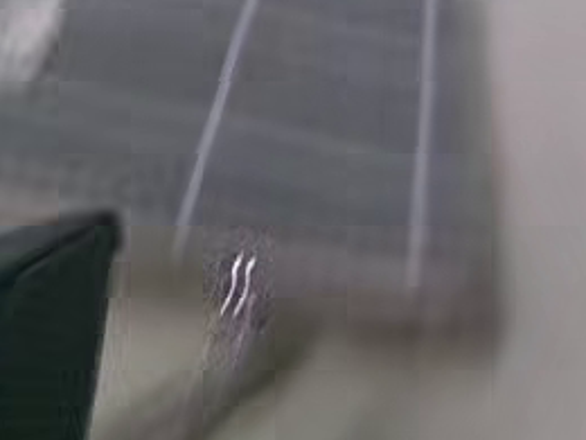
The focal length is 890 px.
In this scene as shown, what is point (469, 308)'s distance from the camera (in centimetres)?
16.2

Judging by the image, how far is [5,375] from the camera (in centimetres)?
6.9

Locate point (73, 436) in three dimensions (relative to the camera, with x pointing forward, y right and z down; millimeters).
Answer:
(85, -20, 20)

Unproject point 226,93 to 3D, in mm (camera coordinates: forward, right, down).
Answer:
(177, -13, -25)

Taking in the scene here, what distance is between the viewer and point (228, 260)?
0.155 m

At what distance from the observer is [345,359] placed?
15.6 centimetres

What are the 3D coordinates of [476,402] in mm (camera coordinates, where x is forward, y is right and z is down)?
(151, 31, 31)

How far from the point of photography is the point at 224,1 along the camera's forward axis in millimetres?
200

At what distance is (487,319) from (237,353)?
4.5cm

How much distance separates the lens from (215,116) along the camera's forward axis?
0.172m

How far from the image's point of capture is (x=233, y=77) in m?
0.181

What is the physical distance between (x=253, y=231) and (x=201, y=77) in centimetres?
4.1

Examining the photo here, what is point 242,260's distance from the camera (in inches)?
6.11

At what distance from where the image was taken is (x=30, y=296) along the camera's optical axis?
76mm
